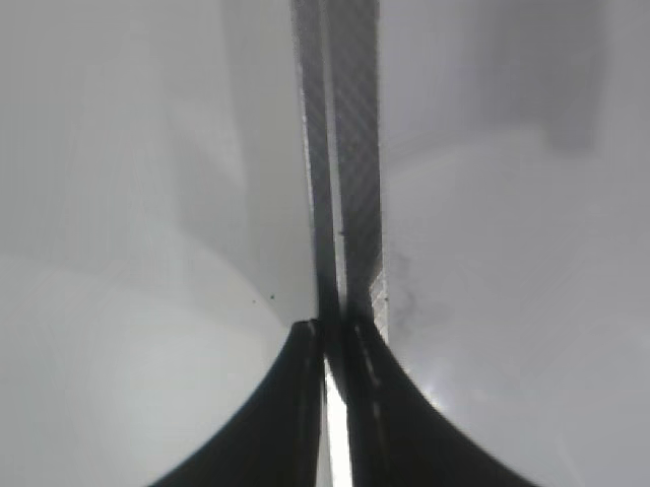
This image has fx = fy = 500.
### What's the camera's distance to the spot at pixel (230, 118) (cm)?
11.2 cm

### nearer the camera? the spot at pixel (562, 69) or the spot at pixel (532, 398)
the spot at pixel (562, 69)

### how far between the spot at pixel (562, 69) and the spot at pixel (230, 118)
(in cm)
7.3 cm

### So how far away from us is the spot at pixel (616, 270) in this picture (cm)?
12.4 cm

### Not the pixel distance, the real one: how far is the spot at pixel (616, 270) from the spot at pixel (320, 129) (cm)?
8.1 cm

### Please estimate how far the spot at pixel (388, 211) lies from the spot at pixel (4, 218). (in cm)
9.0 cm

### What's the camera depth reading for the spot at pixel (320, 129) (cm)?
11.1 cm

